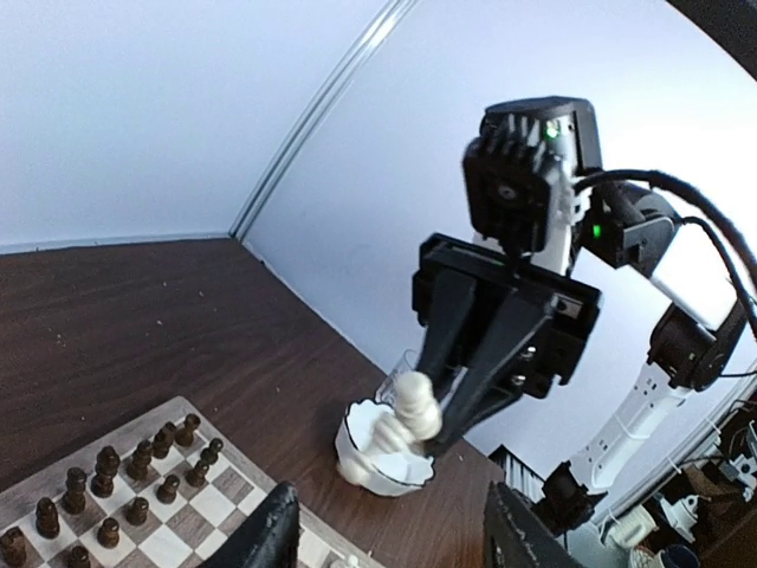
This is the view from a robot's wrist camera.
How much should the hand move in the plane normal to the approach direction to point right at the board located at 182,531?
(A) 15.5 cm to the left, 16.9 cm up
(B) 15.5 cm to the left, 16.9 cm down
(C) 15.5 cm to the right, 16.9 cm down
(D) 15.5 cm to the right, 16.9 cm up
B
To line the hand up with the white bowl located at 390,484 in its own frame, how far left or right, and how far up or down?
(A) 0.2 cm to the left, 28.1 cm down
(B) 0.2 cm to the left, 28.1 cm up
A
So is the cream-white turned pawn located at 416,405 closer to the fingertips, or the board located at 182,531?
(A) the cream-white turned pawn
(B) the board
A
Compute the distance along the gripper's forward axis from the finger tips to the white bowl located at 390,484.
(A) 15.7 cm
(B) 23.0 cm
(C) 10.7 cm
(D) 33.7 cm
B
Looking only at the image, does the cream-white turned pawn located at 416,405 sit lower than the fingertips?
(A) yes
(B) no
B
